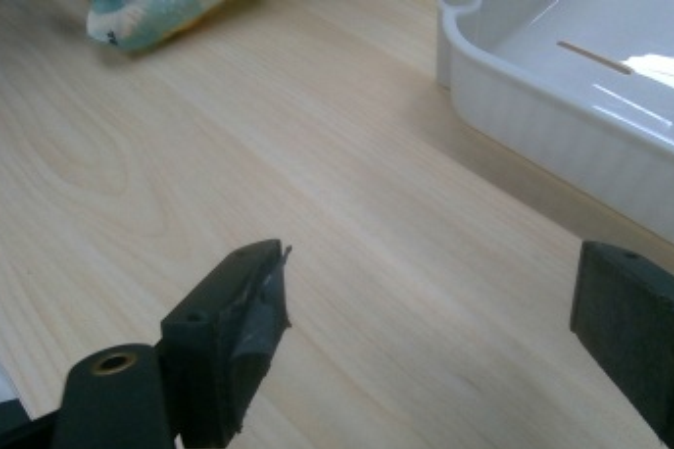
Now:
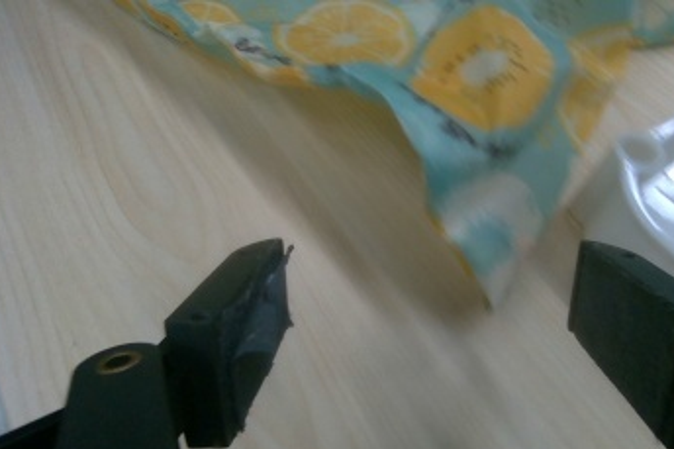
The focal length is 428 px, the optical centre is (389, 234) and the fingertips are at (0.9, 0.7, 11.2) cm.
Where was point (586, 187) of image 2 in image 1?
[439, 53]
